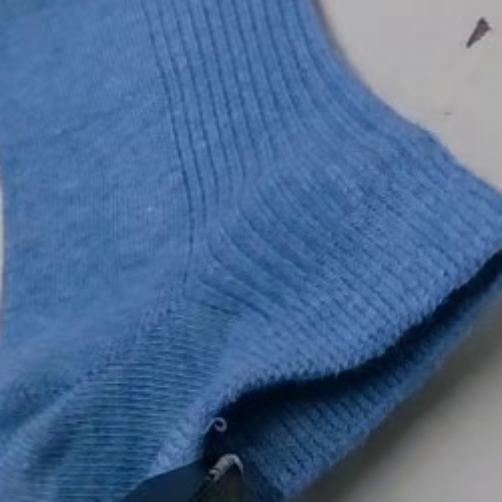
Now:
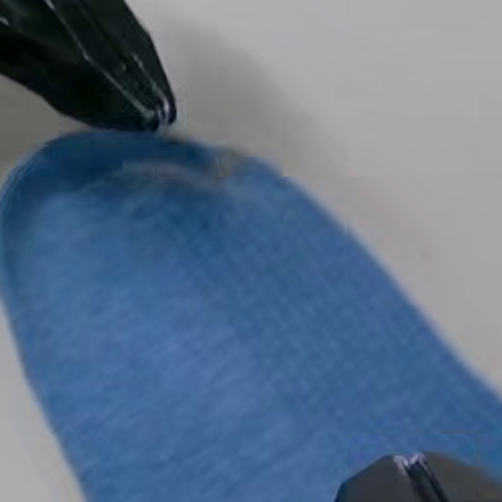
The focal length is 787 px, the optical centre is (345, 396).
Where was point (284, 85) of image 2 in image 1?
out of view
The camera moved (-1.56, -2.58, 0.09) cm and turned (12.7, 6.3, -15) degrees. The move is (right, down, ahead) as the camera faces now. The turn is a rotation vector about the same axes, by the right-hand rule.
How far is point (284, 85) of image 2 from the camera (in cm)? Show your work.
Match in image 1: out of view, so can't triangulate
Depth ~ 23.5 cm
